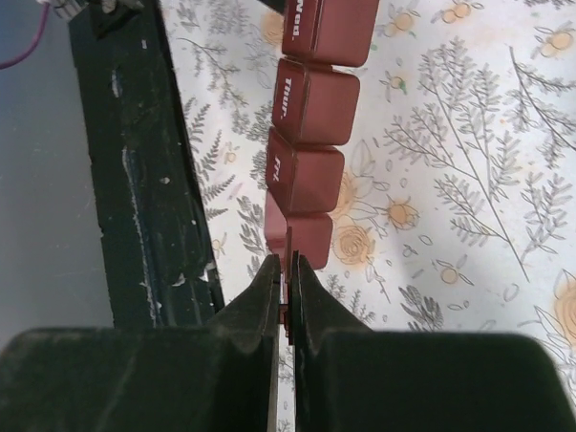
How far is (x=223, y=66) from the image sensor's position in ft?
1.063

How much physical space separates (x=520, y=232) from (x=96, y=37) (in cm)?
44.7

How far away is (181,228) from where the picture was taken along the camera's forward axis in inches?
13.11

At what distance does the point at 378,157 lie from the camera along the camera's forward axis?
0.254 meters

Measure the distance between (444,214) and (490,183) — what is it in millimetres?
31

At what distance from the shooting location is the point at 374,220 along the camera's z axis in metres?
0.251

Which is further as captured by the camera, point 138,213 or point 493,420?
point 138,213

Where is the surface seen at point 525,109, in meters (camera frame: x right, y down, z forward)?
(0.139, -0.062, 0.216)

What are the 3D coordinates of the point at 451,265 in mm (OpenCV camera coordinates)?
(99, 30, 226)

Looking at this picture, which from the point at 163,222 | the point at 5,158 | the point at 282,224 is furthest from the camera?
the point at 5,158

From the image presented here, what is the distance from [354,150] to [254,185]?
0.084 metres

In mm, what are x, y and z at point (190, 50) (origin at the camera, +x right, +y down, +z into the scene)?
(-90, -152, 344)

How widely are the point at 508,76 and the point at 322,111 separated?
6.20 inches

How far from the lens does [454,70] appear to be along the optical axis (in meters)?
0.236

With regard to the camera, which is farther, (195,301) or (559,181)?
(195,301)

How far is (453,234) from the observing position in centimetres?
22.8

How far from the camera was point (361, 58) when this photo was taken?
128mm

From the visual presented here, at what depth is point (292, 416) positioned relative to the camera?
0.869 ft

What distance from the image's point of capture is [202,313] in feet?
1.026

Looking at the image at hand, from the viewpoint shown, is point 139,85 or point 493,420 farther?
point 139,85

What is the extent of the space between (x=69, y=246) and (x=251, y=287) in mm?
367

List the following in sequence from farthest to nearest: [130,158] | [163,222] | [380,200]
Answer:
1. [130,158]
2. [163,222]
3. [380,200]

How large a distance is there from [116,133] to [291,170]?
0.306 meters
